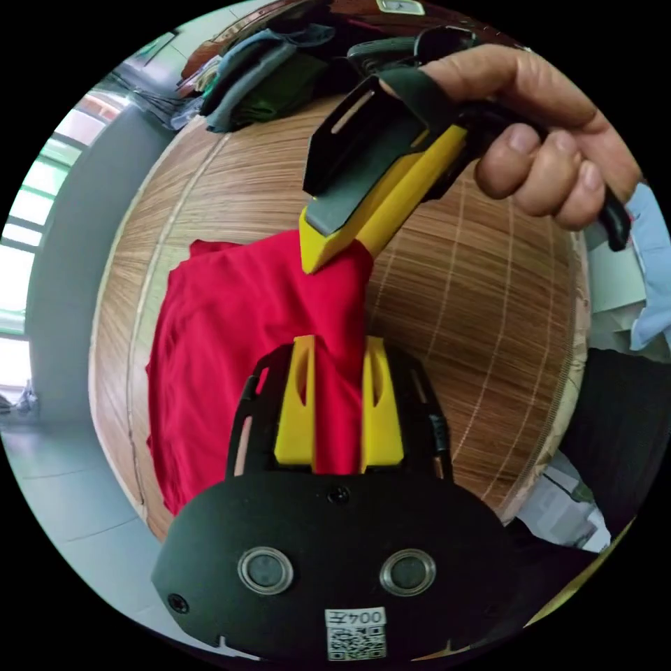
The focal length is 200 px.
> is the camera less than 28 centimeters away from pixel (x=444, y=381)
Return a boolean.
True
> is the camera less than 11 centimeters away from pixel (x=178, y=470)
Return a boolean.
False
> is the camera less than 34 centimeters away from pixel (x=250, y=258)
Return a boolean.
True
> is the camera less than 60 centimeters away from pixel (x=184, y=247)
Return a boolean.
True
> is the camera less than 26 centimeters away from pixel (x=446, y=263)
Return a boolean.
True
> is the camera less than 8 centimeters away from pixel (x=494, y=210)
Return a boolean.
False
